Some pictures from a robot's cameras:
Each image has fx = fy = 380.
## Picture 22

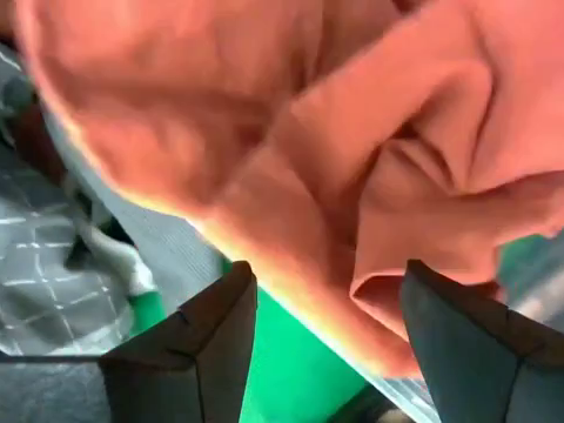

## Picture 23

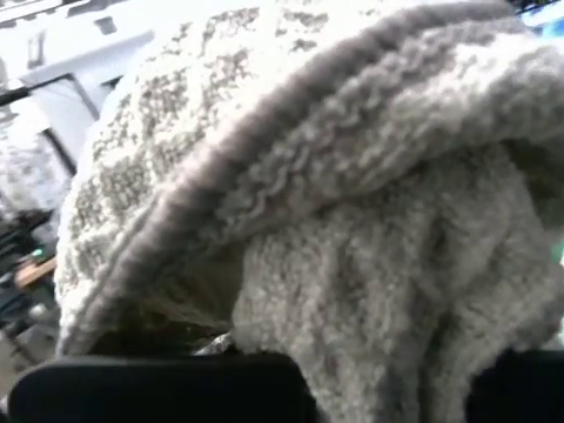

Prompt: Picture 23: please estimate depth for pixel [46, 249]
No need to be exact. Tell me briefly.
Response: The scene depth at pixel [46, 249] is 268 cm.

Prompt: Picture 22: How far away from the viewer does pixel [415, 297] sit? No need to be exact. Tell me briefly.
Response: Pixel [415, 297] sits 9 cm from the camera.

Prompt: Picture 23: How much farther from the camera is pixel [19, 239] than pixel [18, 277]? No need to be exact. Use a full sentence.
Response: The distance from the camera to pixel [19, 239] exceeds that to pixel [18, 277] by 38 cm.

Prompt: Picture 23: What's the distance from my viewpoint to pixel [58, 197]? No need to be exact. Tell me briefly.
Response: Along the camera's viewing axis, pixel [58, 197] is 462 cm out.

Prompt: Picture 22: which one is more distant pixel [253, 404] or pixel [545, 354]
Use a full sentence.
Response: From the camera's viewpoint, the farther of pixel [253, 404] and pixel [545, 354] is pixel [253, 404].

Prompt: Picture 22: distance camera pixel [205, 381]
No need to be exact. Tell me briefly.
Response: From the lens, pixel [205, 381] is about 6 cm away.

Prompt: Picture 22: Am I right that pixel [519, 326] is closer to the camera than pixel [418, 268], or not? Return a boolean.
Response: true

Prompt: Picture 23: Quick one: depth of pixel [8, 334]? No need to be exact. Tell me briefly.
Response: Looking through the camera, pixel [8, 334] is about 261 cm away.

